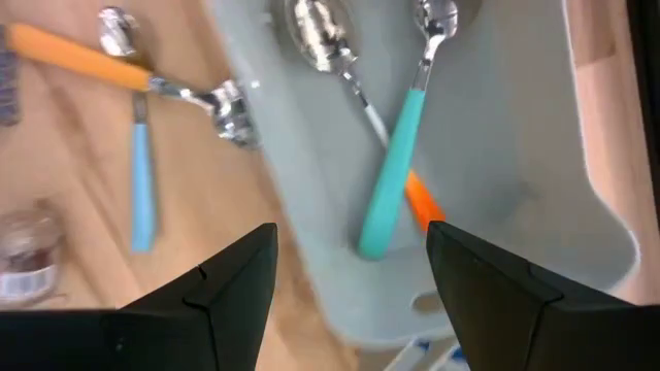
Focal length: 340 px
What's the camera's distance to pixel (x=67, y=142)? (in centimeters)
About 23.2 centimeters.
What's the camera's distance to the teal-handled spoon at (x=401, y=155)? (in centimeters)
About 20.1 centimeters.
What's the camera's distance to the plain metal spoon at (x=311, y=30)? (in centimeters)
About 18.4 centimeters.
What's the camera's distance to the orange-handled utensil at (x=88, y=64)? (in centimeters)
About 20.8 centimeters.
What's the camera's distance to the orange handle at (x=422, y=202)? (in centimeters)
About 21.3 centimeters.
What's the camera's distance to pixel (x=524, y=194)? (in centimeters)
About 21.4 centimeters.
